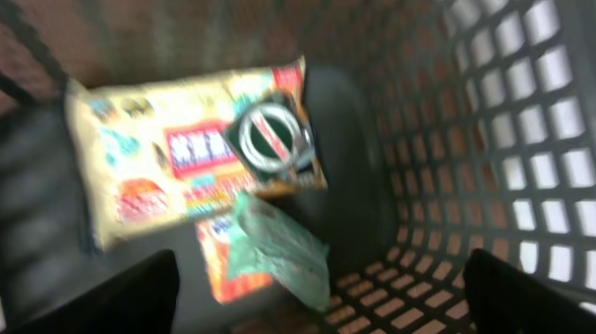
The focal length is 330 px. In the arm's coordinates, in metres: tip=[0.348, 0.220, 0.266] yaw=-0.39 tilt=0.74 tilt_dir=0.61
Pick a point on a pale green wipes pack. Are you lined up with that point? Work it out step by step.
Pale green wipes pack: at (277, 249)
Where the gripper would land, going straight down: (205, 222)
Error right in the image ≈ 0.059 m
Error up in the image ≈ -0.023 m
Image right, in the arm's axes = (cos(yaw), sin(yaw)) = (cos(-0.39), sin(-0.39)) = (0.925, -0.380)
Image up, in the arm's axes = (-sin(yaw), cos(yaw)) = (0.380, 0.925)
Move = error right × image right + error up × image up = 0.059 × (0.925, -0.380) + (-0.023) × (0.380, 0.925) = (0.046, -0.044) m
Goal = tip + move = (0.348, 0.220) + (0.046, -0.044) = (0.394, 0.176) m
Length of the move = √(0.046² + (-0.044)²) = 0.064 m
Lined up (within 0.02 m)? 0.064 ≥ 0.02, so no
